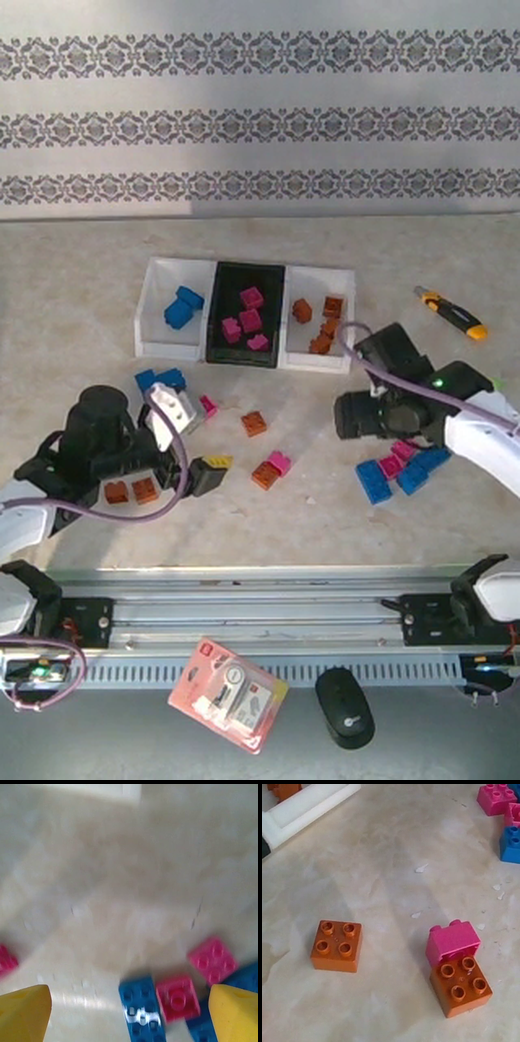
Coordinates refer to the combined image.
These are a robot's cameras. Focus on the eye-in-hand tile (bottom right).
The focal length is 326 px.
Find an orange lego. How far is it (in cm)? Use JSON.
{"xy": [337, 945], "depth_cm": 23.2}
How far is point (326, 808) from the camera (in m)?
0.313
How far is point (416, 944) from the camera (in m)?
0.257
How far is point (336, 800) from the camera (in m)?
0.321
